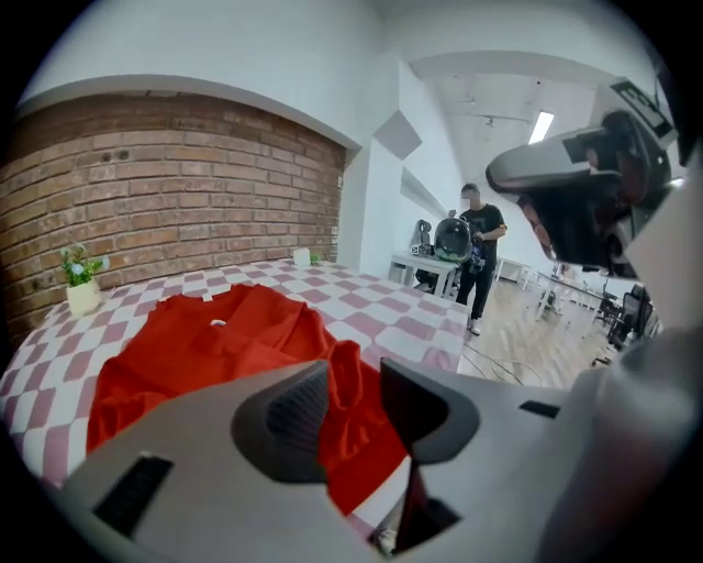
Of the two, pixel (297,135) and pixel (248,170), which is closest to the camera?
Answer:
Pixel (248,170).
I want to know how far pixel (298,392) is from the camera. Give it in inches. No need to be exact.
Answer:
3 inches.
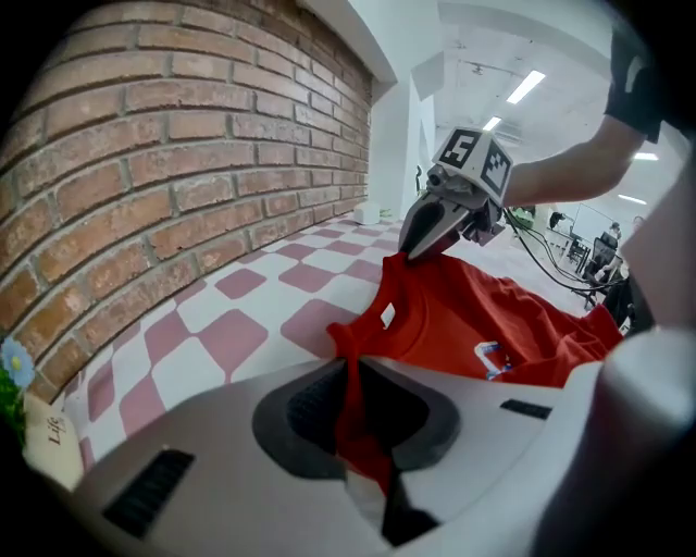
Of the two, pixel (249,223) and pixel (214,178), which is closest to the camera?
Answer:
Pixel (214,178).
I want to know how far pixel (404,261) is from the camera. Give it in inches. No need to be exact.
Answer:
9 inches.
